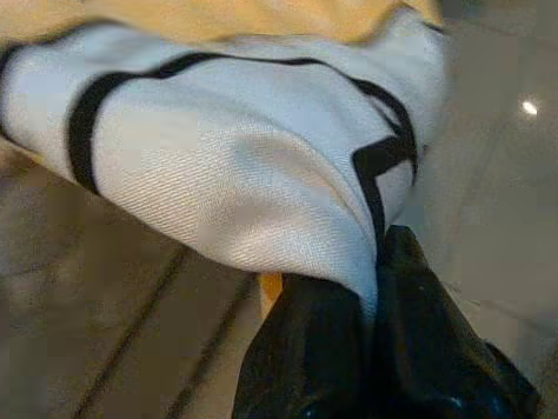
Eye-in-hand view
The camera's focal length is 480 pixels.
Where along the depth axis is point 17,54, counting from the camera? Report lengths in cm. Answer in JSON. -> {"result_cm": 11.1}
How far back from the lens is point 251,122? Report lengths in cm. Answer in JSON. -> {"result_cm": 7.9}
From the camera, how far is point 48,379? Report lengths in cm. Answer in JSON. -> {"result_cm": 32.1}
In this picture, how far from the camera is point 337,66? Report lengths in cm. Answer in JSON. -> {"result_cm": 12.2}
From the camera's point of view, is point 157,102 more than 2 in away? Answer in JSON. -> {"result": true}
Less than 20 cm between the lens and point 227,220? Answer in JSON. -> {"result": true}
